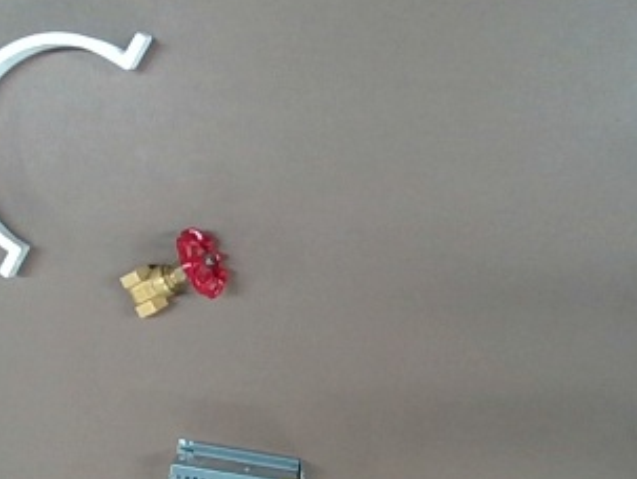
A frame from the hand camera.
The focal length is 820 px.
[request] How far from the camera would you say point (511, 435) is? Tell me briefly.
[reply] Along the camera's viewing axis, point (511, 435) is 0.626 m out.
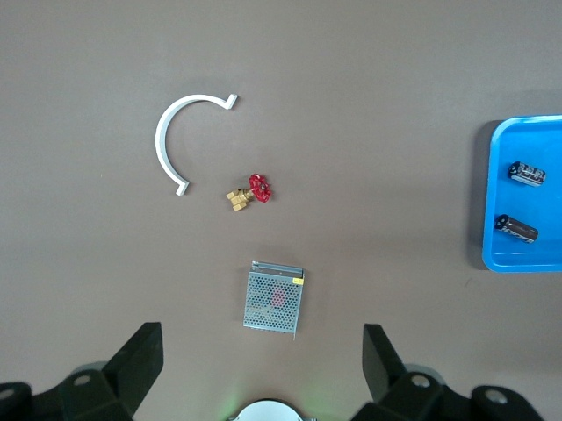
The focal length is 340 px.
[request] How far from the camera would you say point (246, 15) is? Tell me briefly.
[reply] Along the camera's viewing axis, point (246, 15) is 0.555 m out.
